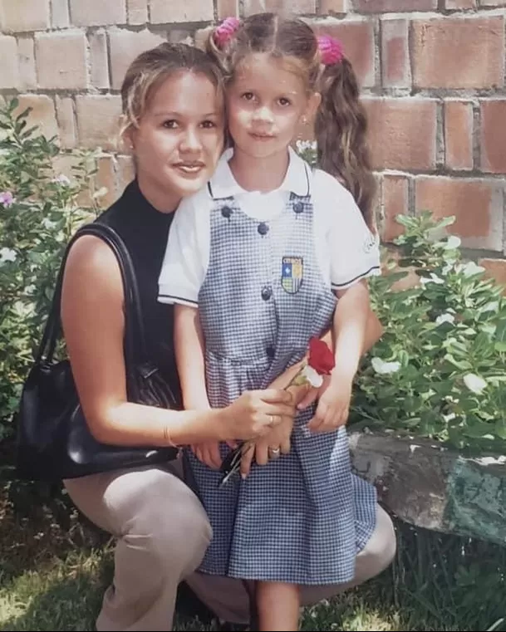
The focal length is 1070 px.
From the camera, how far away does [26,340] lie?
108 inches

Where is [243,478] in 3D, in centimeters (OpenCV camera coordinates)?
(-2, 29, 191)

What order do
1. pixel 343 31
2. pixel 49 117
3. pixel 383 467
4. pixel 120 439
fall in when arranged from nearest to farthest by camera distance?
pixel 120 439 → pixel 383 467 → pixel 343 31 → pixel 49 117

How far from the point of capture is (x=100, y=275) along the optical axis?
6.15 feet

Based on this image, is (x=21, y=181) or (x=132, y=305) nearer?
(x=132, y=305)

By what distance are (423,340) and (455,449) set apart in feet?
0.88

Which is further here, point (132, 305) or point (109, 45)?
point (109, 45)

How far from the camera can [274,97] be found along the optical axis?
183 cm

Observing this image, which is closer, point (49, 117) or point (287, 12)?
point (287, 12)

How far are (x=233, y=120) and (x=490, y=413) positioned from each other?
0.84 metres

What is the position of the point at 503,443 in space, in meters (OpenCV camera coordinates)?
(0.52, 0.26, 2.21)

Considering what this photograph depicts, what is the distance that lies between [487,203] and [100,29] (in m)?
1.24

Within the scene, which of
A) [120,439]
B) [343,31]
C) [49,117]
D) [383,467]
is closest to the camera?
[120,439]

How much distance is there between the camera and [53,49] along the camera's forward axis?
3.21 m

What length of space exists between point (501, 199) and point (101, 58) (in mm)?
1242

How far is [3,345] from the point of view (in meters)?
2.71

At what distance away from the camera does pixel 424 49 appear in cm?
260

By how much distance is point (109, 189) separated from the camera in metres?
3.12

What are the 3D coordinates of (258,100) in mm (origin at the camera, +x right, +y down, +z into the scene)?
(10, -369, 1838)

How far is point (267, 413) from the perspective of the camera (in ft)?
5.83

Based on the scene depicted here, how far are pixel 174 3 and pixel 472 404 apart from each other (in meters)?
1.44

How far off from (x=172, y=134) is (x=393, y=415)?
2.75 feet

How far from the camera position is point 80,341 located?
1881 mm
